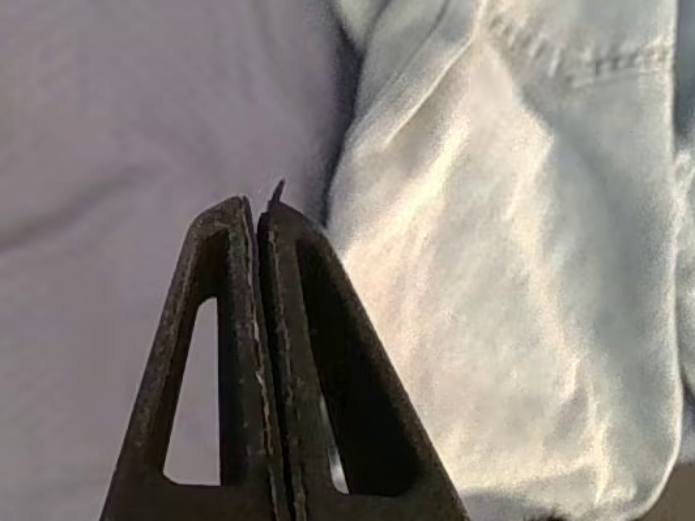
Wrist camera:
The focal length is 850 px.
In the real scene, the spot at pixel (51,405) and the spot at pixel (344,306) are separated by 21.9 centimeters, point to point.
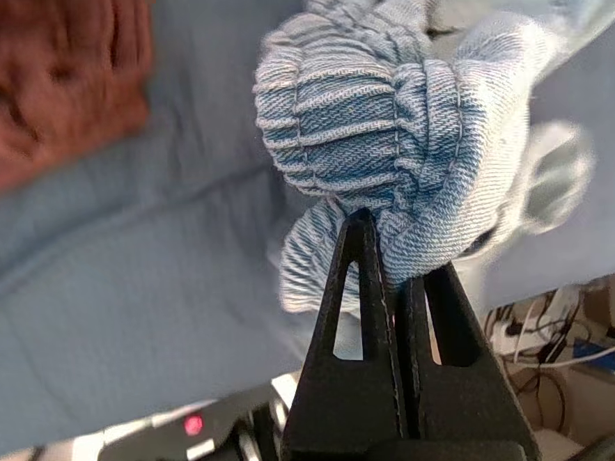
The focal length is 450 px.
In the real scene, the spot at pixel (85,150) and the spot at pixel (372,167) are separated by 23.8 centimeters, point to point.
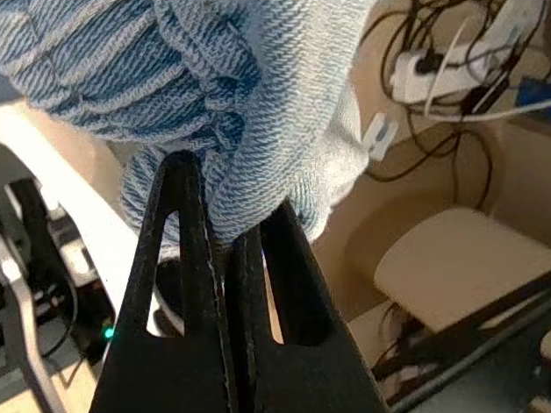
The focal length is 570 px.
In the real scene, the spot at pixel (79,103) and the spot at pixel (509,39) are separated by 118.5 centimeters, point to point.
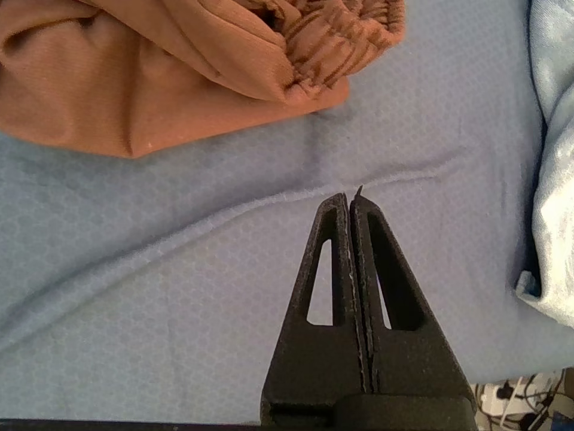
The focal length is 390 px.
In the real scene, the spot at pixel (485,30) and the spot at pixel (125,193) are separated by 31.8 centimeters, point to point.
